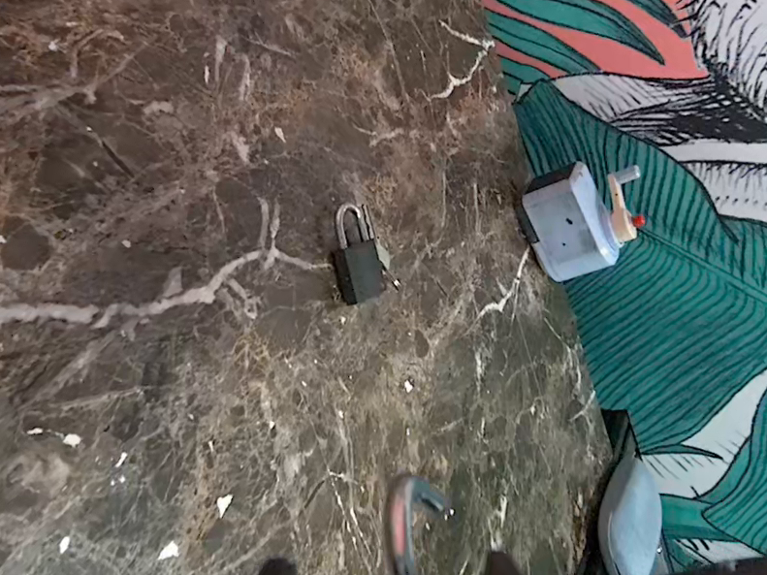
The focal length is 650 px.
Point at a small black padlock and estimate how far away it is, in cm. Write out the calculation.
Pixel: (356, 257)
Edge pixels: (341, 206), (368, 299)
Span in the image = sqrt((368 - 341)**2 + (299 - 206)**2) = 97 px
Physical span ~ 5.1 cm
Depth = focal length * physical span / span in the image = 650 * 5.1 / 97 = 34.2 cm
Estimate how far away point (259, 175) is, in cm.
31.3
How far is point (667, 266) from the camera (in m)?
0.677
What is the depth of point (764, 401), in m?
0.663
